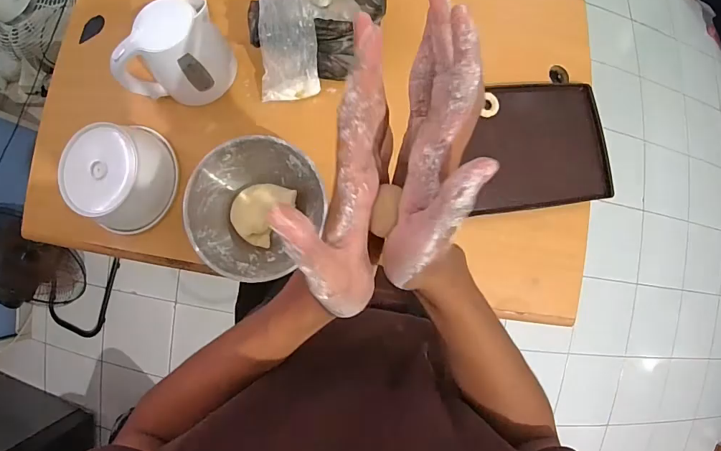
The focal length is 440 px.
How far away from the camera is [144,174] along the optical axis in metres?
0.67

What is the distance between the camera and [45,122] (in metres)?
0.78

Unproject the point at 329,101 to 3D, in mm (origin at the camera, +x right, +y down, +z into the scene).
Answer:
(-55, -232, 803)

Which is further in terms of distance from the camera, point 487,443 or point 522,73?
point 522,73

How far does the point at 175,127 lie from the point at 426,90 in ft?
2.19

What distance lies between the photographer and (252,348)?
0.31 metres

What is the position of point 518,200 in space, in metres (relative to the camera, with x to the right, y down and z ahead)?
(0.310, -0.050, 0.824)

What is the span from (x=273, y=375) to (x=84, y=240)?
63.5cm

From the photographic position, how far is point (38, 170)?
771 millimetres

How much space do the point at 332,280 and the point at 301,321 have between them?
8.6 centimetres

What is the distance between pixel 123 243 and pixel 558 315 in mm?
858

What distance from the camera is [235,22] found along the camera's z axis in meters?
0.80

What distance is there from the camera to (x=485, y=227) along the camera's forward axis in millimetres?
759

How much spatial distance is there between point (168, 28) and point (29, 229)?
55.3 cm

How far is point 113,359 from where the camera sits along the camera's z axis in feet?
4.67

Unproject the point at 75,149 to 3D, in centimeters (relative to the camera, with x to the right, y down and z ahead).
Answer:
(-49.1, -13.8, 64.7)

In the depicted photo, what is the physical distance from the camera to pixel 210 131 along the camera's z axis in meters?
0.80

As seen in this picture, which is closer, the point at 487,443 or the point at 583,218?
the point at 487,443

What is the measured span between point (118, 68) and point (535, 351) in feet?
4.94

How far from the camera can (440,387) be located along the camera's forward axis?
369mm
